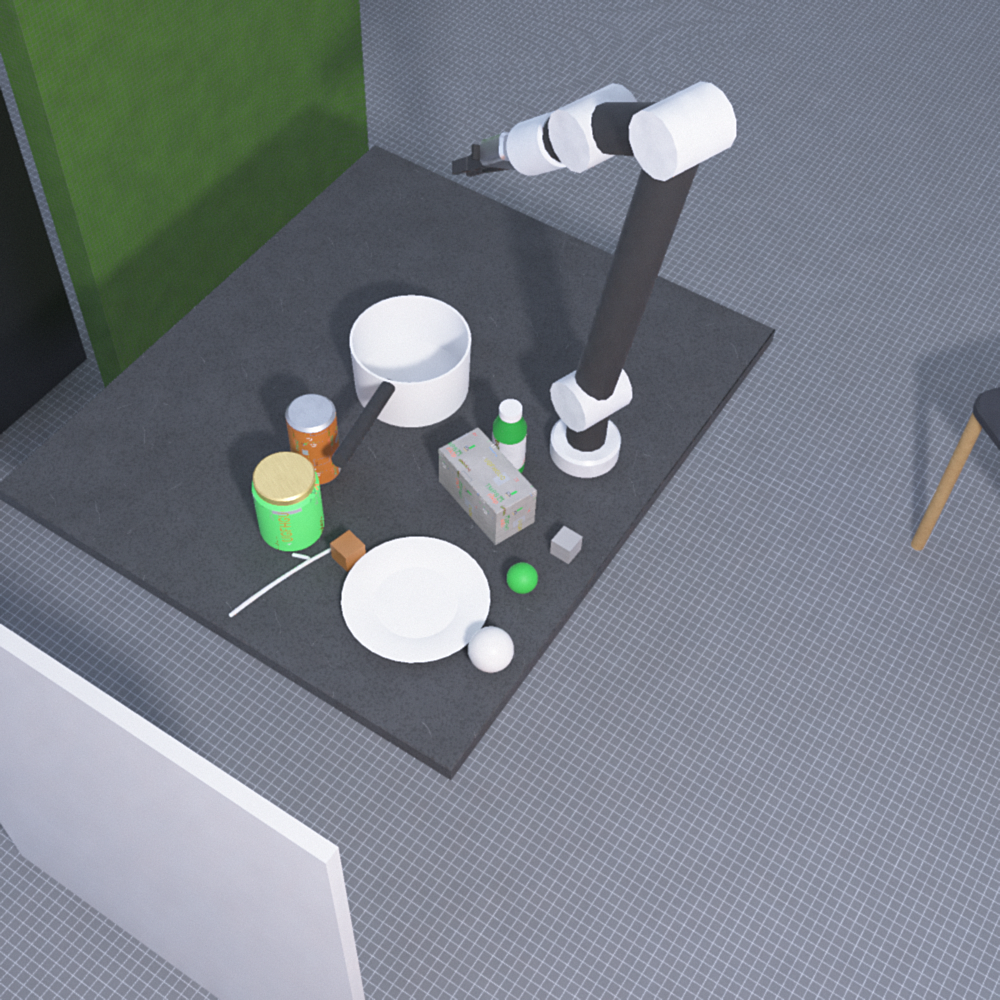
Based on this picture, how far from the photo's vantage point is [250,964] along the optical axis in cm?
192.9

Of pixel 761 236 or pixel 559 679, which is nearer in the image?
pixel 559 679

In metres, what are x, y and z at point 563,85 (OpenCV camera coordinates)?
(0.175, -1.143, 3.776)

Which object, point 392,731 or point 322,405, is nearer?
point 392,731

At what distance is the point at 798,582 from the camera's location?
2822 millimetres

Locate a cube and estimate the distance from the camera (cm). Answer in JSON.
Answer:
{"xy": [347, 550], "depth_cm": 178.5}

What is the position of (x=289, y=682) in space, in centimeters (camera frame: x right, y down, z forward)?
(-40.8, 35.4, 265.3)

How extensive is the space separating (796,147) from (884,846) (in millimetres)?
1952

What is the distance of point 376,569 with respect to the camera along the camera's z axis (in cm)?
179.5

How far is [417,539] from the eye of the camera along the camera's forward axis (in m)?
1.820

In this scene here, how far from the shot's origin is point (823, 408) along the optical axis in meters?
3.105

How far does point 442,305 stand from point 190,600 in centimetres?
55.5

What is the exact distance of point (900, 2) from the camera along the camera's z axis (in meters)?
4.052

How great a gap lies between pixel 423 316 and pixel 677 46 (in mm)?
2238

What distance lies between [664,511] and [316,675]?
1356 millimetres

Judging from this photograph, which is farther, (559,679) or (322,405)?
(559,679)

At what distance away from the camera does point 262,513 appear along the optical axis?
176.3 centimetres

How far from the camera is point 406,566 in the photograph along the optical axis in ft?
5.923
